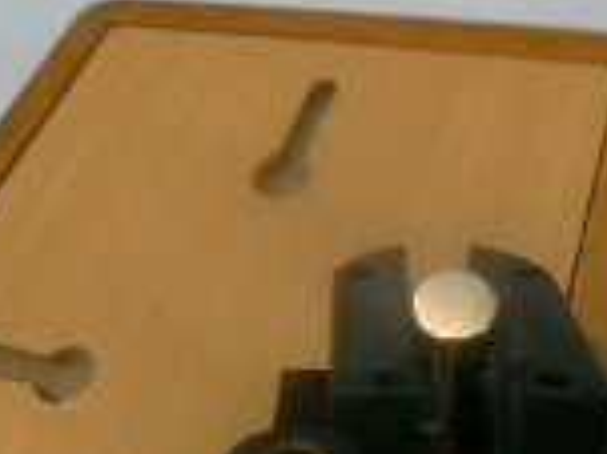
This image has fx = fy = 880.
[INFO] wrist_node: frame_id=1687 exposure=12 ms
Say how far the surface at (375, 371) is from the small round metal disc at (456, 303). Use a full sentence.
From the surface at (375, 371) to the small round metal disc at (456, 303) it is 0.016 metres.

Who's closer to the camera, the surface at (403, 186) or the small round metal disc at (456, 303)? Use a full sentence.
Between the surface at (403, 186) and the small round metal disc at (456, 303), the one closer to the camera is the small round metal disc at (456, 303).

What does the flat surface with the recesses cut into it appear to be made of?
It appears to be made of wood or a wood-effect material.

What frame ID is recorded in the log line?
The frame ID is 1687.

Is the surface at (596, 247) in excess of 0.06 metres from the lens? Yes or no?
Yes.

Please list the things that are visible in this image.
The image shows a wood-coloured board with a darker border and two keyhole-shaped recesses, a dark gripper, and a shiny, round-topped object between its jaws.

Tell me which of the surface at (287, 247) and the surface at (375, 371) is more distant from the lens. Use a full sentence.
Comparing how far the surface at (287, 247) and the surface at (375, 371) are from the camera, the farther is the surface at (287, 247).

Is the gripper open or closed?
The gripper's jaws are partly open, with a round-topped object between them.

